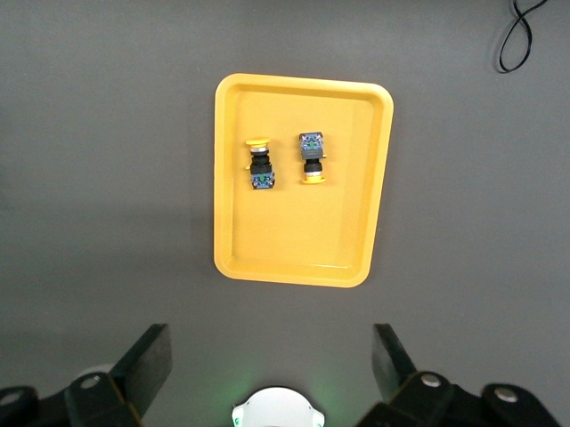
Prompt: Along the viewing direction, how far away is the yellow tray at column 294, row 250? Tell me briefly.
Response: Close to 609 mm.

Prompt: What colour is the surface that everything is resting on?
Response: Dark grey

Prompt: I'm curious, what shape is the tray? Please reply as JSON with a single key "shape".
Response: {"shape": "rectangle with rounded corners"}

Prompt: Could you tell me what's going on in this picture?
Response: Two small black and blue components with yellow ends lie in a yellow tray on a grey surface, with black gripper parts and a white rounded object at the bottom edge and a black cable at the top right.

